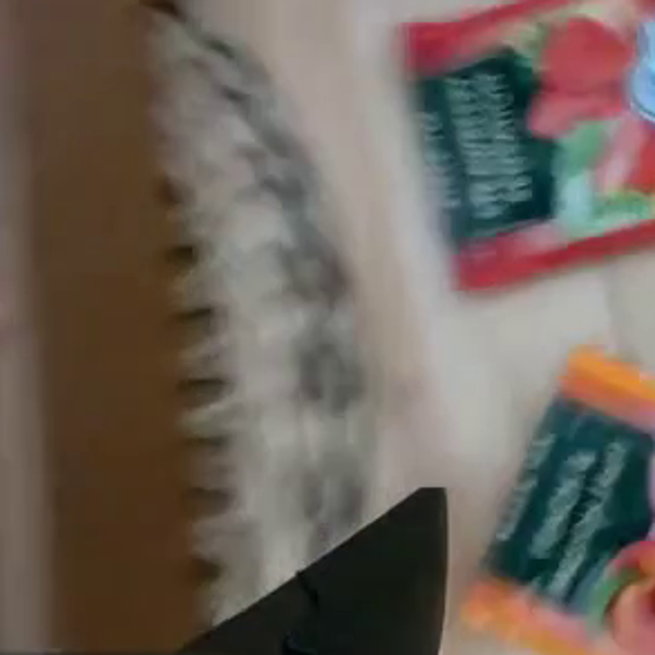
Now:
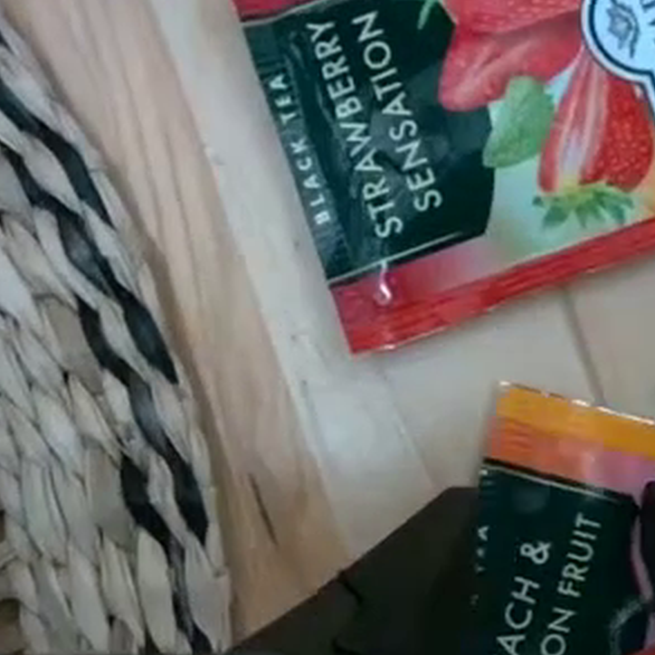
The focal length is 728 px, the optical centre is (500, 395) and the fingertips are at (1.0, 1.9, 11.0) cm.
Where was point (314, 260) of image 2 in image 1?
[444, 232]
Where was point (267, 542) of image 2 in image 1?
[395, 418]
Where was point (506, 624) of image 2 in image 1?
[549, 510]
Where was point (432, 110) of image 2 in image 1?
[528, 140]
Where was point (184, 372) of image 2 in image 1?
[352, 300]
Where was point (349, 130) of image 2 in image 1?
[475, 148]
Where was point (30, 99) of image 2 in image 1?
[275, 129]
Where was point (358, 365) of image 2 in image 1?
[466, 304]
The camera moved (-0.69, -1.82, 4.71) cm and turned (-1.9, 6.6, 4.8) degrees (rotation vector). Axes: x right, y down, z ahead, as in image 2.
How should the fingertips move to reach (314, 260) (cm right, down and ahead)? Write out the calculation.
Same point in image 1: (444, 232)
Lens distortion: small
Corrected for the turn = (444, 232) rotated by (1.9, -6.6, -4.8) degrees = (343, 212)
Parallax in y = 212 - 260 = -48 px
Pixels from centre = 212 - 395 = -183 px
Depth = (focal length * move down - pixels from centre * move ahead) / parallax = (728 * (-1.82) - (-183) * 4.71) / (-48) = (-1324.96 - (-861.93)) / (-48) = -463.03 / (-48) = 9.6 cm
Right of the camera = (x - centre x) * depth / focal length = (314 - 500) * 9.6 / 728 = -2.5 cm
Down from the camera = (y - centre y) * depth / focal length = (260 - 395) * 9.6 / 728 = -1.8 cm
From the fingertips = (right, down, depth) - fingertips = (-2.5, -1.8, 9.6) - (1.0, 1.9, 11.0) = (-3.5, -3.7, -1.4) cm
Would the fingertips close on that exact spot? no
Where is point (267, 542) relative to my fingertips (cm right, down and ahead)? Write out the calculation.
Same point in image 1: (395, 418)
Lens distortion: small
Corrected for the turn = (395, 418) rotated by (1.9, -6.6, -4.8) degrees = (309, 407)
Parallax in y = 407 - 542 = -135 px
Pixels from centre = 407 - 395 = 12 px
Depth = (focal length * move down - pixels from centre * move ahead) / parallax = (728 * (-1.82) - 12 * 4.71) / (-135) = (-1324.96 - 56.52) / (-135) = -1381.48 / (-135) = 10.2 cm
Right of the camera = (x - centre x) * depth / focal length = (267 - 500) * 10.2 / 728 = -3.3 cm
Down from the camera = (y - centre y) * depth / focal length = (542 - 395) * 10.2 / 728 = 2.1 cm
From the fingertips = (right, down, depth) - fingertips = (-3.3, 2.1, 10.2) - (1.0, 1.9, 11.0) = (-4.3, 0.2, -0.8) cm
Would the fingertips close on that exact spot? maybe
